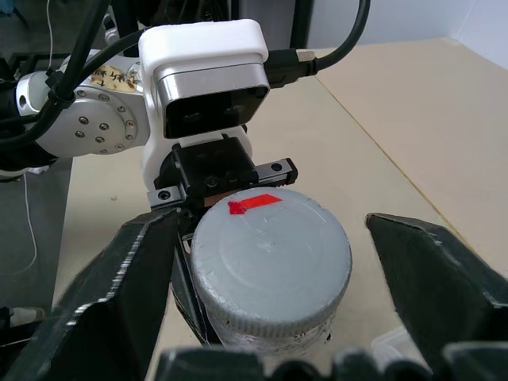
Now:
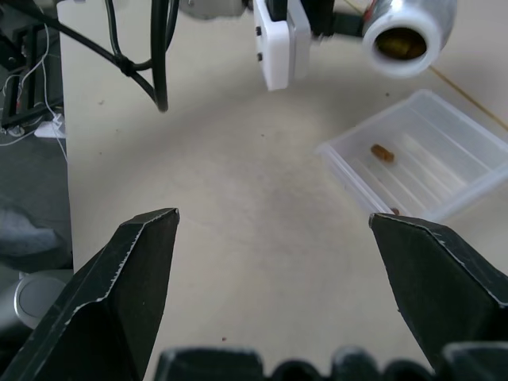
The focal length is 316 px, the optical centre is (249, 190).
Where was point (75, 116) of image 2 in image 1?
[73, 212]
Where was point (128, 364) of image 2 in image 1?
on the gripper
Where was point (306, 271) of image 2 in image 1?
out of view
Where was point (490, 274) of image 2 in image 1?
on the gripper
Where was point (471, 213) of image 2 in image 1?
out of view
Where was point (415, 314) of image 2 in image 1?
on the gripper
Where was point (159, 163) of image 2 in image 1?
hidden
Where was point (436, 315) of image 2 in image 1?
on the gripper
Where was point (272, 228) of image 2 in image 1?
out of view
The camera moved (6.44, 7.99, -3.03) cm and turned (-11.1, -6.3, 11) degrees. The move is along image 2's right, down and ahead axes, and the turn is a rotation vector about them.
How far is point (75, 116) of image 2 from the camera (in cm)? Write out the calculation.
Same point in image 1: (73, 212)
Lens distortion: small
Corrected for the turn = (73, 212) rotated by (11.1, 6.3, -11) degrees = (118, 180)
Shift in y = 180 - 116 = 64 px
Pixels from centre = 180 - 190 = -10 px
Depth = (focal length * move down - pixels from centre * move ahead) / shift = (316 * 7.99 - (-10) * (-3.03)) / 64 = (2524.84 - 30.3) / 64 = 2494.54 / 64 = 39.0 cm
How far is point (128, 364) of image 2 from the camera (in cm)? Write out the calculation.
Same point in image 1: it moves with the camera, so can't triangulate
Estimated depth ~ 6.7 cm
